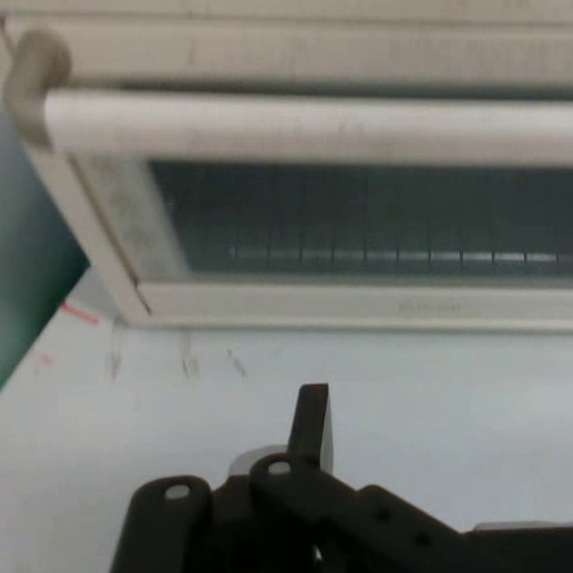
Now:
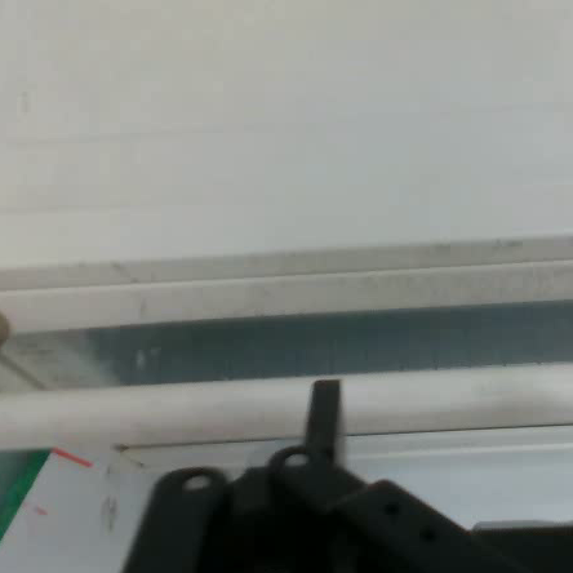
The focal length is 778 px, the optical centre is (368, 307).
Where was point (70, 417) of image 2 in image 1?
[127, 118]
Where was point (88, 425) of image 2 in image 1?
[142, 127]
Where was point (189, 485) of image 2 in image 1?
on the gripper
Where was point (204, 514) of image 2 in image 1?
on the gripper
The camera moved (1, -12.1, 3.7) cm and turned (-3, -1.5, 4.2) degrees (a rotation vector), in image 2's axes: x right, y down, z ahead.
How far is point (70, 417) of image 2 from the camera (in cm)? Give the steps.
In image 1: (127, 118)
Lens distortion: small
With the camera's turn undone = (127, 118) rotated by (3, 1.5, -4.2) degrees = (131, 94)
Shift in y = 94 - 417 = -323 px
Pixels from centre = 94 - 307 = -213 px
Depth = (focal length × move down - pixels from centre × move ahead) / shift = (778 × (-12.1) - (-213) × 3.7) / (-323) = (-9413.8 - (-788.1)) / (-323) = -8625.7 / (-323) = 26.7 cm
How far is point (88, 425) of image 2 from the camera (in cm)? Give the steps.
In image 1: (142, 127)
Lens distortion: small
With the camera's turn undone = (142, 127) rotated by (3, 1.5, -4.2) degrees = (147, 102)
Shift in y = 102 - 425 = -323 px
Pixels from centre = 102 - 307 = -205 px
Depth = (focal length × move down - pixels from centre × move ahead) / shift = (778 × (-12.1) - (-205) × 3.7) / (-323) = (-9413.8 - (-758.5)) / (-323) = -8655.3 / (-323) = 26.8 cm
